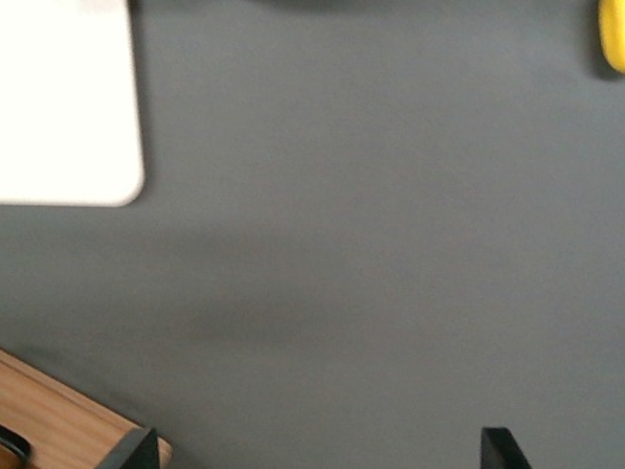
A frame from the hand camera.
Which of these is closer to the viewer: the spot at pixel (261, 21) or the spot at pixel (17, 393)?
Answer:
spot at pixel (261, 21)
Give me the depth of the spot at pixel (466, 112). [centimeters] Leave out the unit.
Answer:
49.1
If I'm looking through this camera, how far away is the spot at pixel (542, 208)? [centimeters] Leave out the unit.
Answer:
50.3
Tell me how far it is between the spot at pixel (466, 112) and the spot at pixel (542, 208). [centimeters] Leave out the unit.
Answer:
11.6
i need the depth for the spot at pixel (533, 33)
[centimeters] Leave out the unit.
Answer:
46.8
